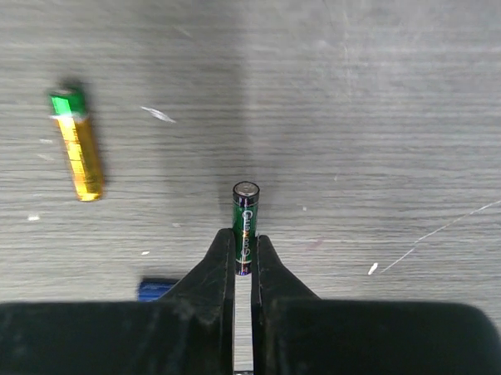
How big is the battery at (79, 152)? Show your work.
Actual span ≈ 4.2 cm
Endpoints: (63, 86), (92, 200)
Span in pixels = √((92 - 63)² + (200 - 86)²) = 118 px
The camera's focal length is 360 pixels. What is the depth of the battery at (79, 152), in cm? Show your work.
Distance from the camera = focal length × actual span / span in pixels = 360 × 4.2 / 118 = 12.8 cm
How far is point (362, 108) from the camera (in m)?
0.130
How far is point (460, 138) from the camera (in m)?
0.138
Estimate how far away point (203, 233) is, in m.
0.162
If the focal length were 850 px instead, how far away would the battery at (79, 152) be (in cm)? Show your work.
Distance from the camera = focal length × actual span / span in pixels = 850 × 4.2 / 118 = 30.3 cm
